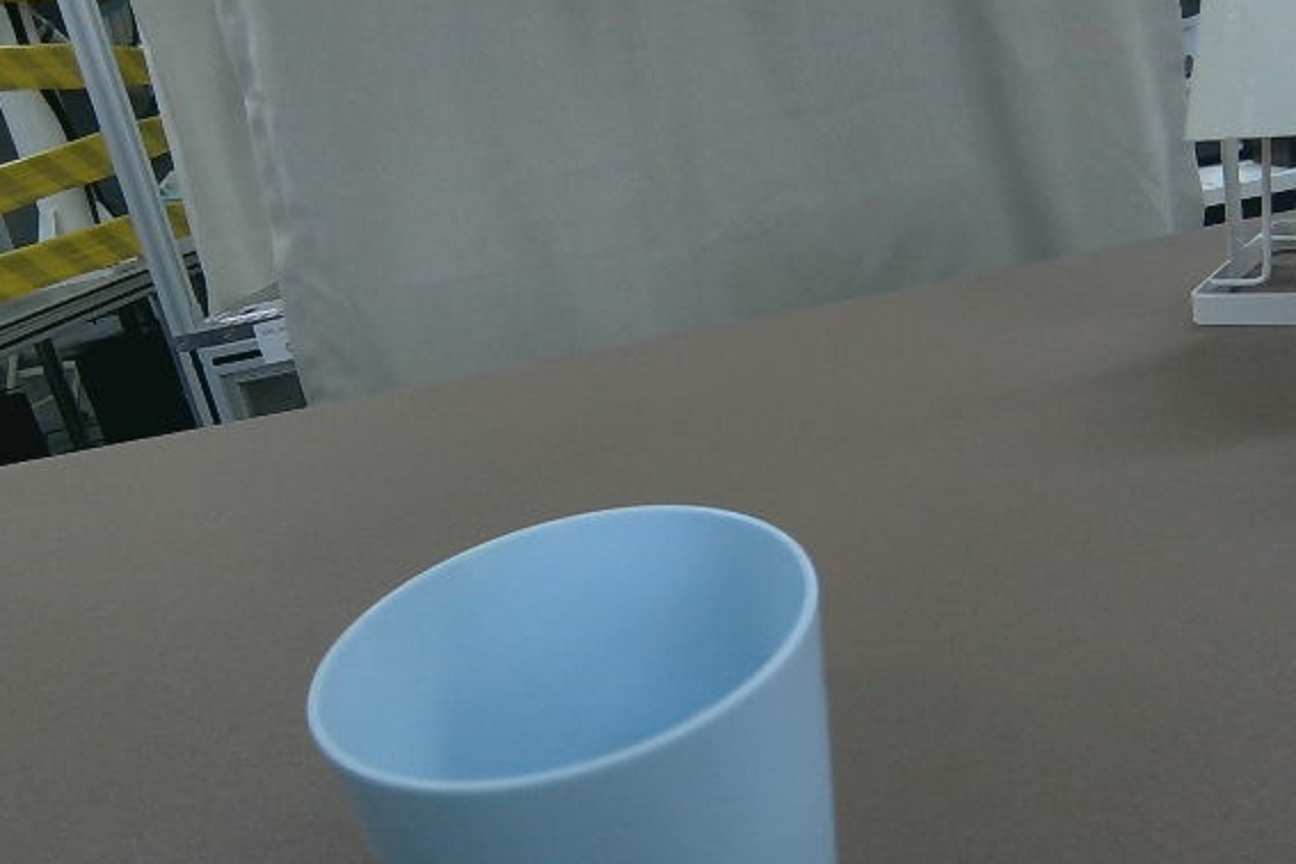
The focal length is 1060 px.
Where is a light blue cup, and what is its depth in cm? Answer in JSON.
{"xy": [574, 721], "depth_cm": 20.6}
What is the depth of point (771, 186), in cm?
118.2
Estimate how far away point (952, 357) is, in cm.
50.2
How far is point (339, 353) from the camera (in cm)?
124.4
